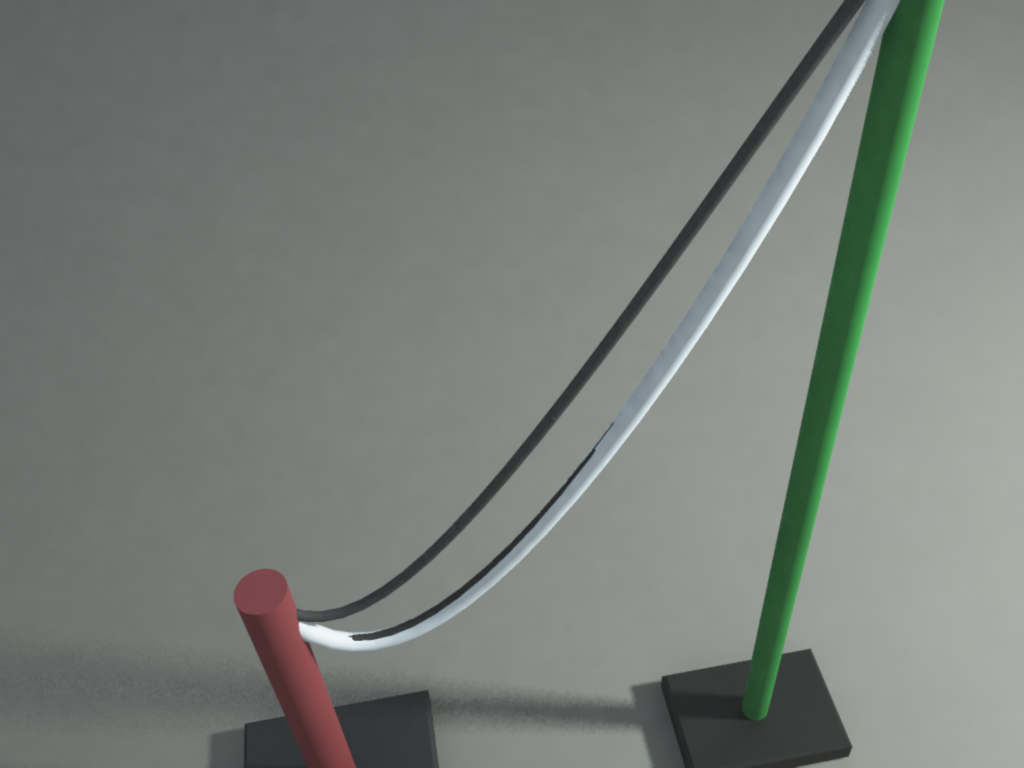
In this picture, how far from the camera is pixel (783,90)?
10.7 in

camera to pixel (691,537) distance pls
24.4 in

How far into the scene is pixel (874,16), counting from the camera?
10.2 in

Does pixel (301,721) appear closer to the camera than pixel (814,574) in this picture? Return a boolean.
true

What distance is pixel (409,717) from the camera at?
21.0 in

Can you tell how far pixel (724,726) is from the camera?
20.5 in

Checking: how far is pixel (814,574) from pixel (691,537)?
2.9 in

